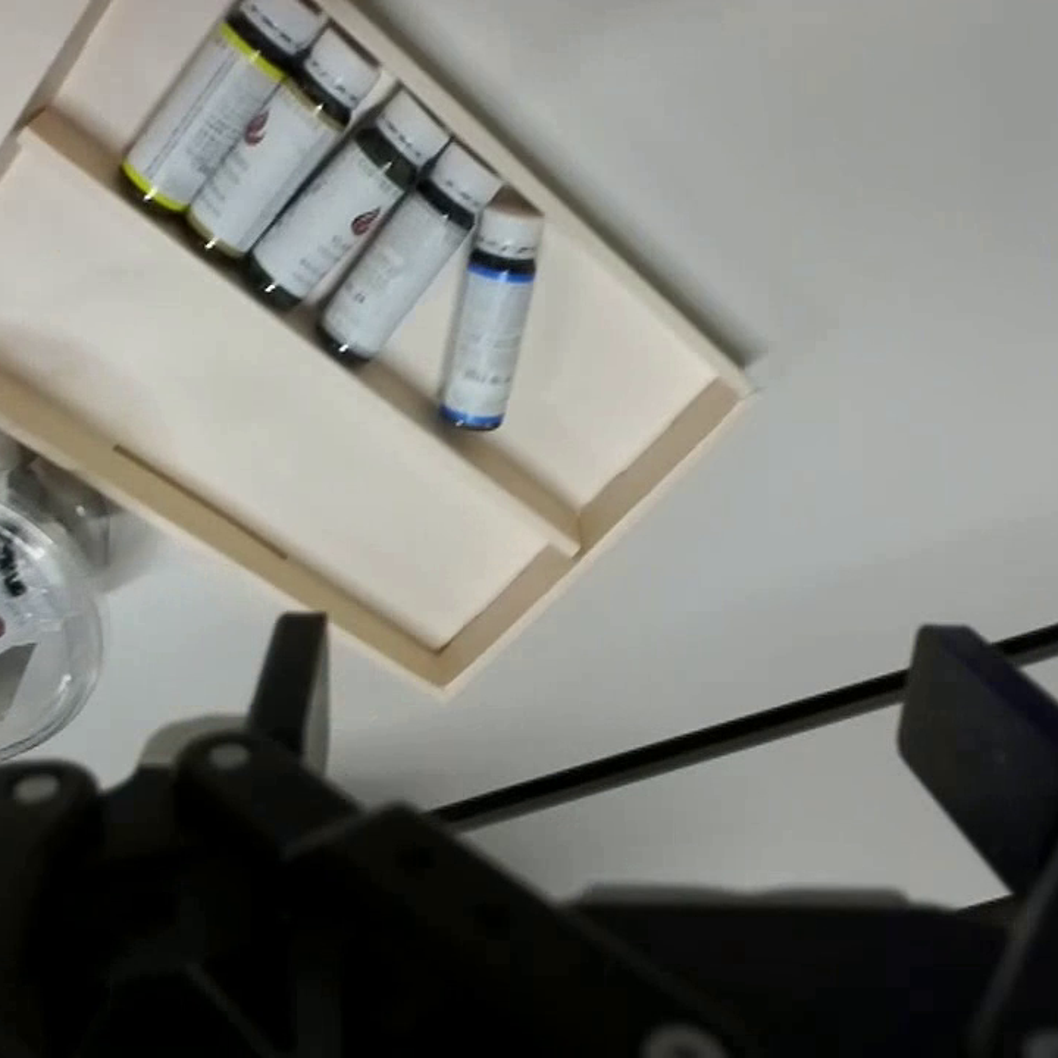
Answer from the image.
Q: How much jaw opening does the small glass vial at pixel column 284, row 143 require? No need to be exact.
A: About 24 millimeters
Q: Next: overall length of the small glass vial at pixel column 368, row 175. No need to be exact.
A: About 80 millimeters
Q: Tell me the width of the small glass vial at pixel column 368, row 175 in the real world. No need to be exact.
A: About 24 millimeters
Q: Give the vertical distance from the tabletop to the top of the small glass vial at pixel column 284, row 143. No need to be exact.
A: About 22 millimeters
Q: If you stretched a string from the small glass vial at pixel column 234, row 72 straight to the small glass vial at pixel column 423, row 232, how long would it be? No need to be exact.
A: About 76 millimeters
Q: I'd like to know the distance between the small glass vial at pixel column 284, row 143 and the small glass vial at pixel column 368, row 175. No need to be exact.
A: About 28 millimeters
